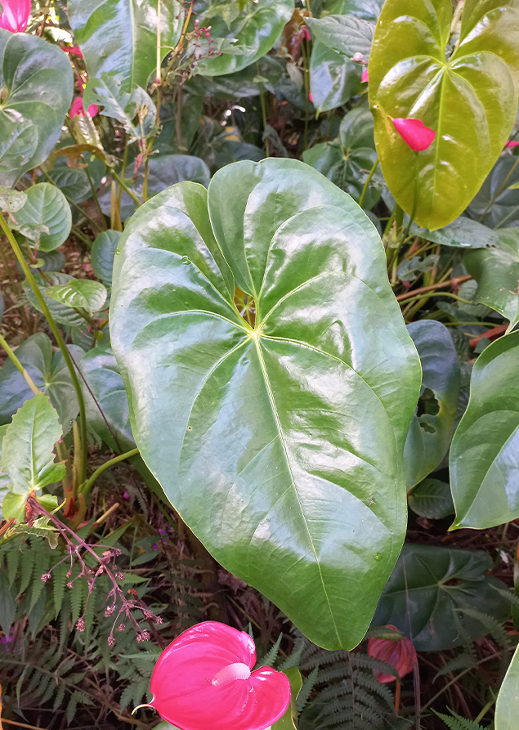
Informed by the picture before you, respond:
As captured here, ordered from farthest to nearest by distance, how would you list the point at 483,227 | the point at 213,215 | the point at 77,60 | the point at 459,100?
the point at 77,60 > the point at 483,227 > the point at 459,100 > the point at 213,215

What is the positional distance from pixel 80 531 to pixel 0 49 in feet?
2.73

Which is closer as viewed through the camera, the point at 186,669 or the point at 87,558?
the point at 186,669

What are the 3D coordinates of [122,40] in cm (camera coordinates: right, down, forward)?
(-24, -57, 78)

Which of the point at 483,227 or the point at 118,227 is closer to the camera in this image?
the point at 483,227

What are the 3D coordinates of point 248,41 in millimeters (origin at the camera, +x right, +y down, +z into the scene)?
(-24, -730, 999)

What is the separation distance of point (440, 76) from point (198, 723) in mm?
861

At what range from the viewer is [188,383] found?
1.49ft

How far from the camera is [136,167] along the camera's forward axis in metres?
0.66

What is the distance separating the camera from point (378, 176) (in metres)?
1.05

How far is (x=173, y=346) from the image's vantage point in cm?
47

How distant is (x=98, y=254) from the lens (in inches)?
31.4

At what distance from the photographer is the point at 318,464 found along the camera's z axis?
0.44m

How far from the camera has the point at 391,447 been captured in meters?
0.43

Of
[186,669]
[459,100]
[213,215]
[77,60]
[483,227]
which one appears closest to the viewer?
[186,669]

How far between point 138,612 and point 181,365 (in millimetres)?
561

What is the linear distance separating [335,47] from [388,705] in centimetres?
119

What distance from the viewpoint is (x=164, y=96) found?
4.00 ft

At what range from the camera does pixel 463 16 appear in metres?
0.64

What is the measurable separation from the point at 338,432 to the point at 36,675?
2.44 feet

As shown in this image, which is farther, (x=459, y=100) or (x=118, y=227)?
(x=118, y=227)

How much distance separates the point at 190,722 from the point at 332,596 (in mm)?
155

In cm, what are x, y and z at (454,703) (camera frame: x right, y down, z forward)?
(36, 64, 83)
